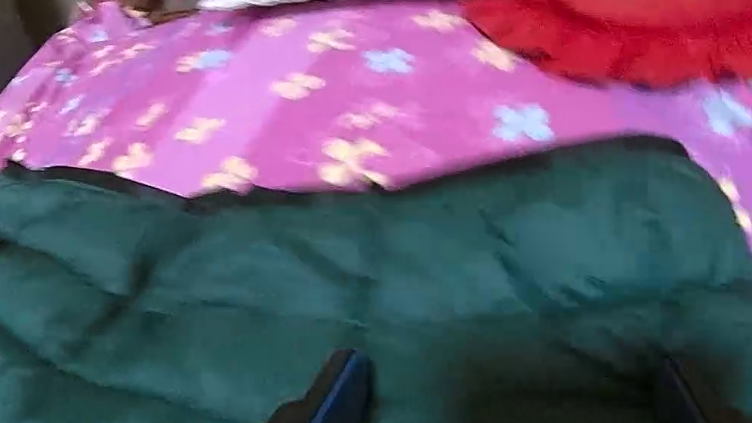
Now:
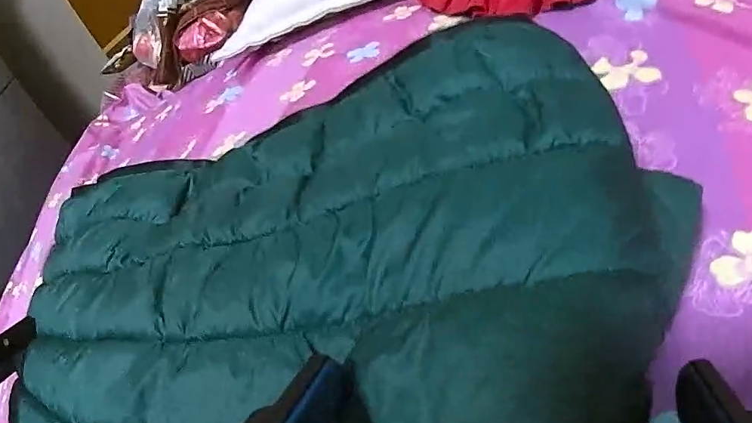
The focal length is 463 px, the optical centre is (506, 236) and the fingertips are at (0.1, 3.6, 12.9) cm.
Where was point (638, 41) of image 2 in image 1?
[726, 165]
